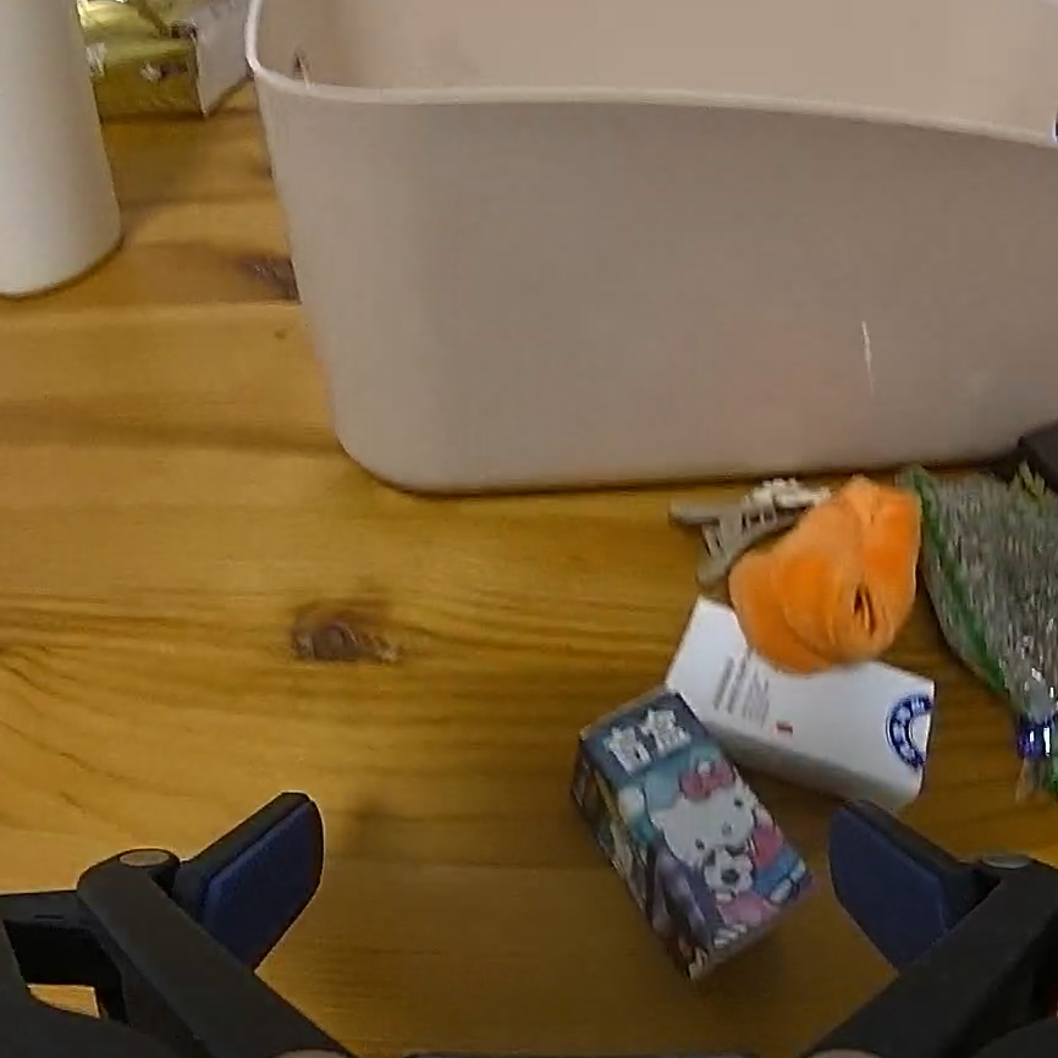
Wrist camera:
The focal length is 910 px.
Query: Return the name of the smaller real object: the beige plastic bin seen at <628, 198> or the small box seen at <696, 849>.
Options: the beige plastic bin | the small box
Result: the small box
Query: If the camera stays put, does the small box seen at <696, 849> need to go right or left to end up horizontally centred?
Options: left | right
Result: left
